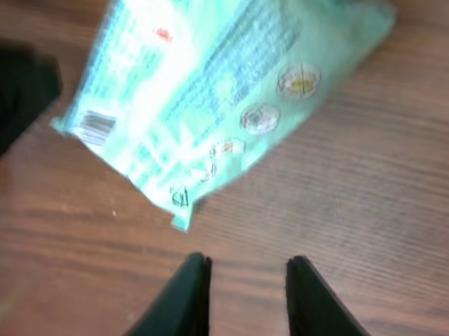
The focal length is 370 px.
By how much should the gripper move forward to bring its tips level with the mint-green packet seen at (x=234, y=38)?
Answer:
39 millimeters
